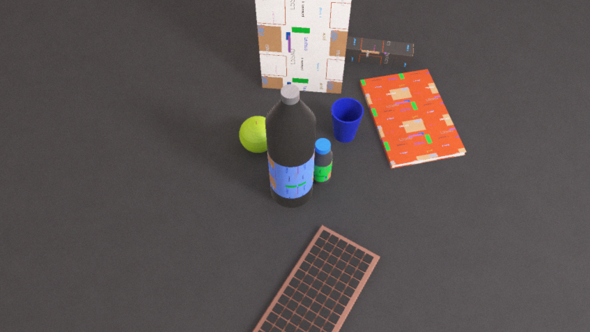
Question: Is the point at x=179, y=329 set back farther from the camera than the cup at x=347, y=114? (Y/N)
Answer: N

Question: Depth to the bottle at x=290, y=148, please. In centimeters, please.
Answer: About 87.9cm

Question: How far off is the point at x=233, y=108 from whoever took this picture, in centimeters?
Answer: About 120.1cm

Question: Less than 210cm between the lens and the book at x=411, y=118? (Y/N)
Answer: Y

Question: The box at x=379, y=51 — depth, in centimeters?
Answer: About 124.1cm

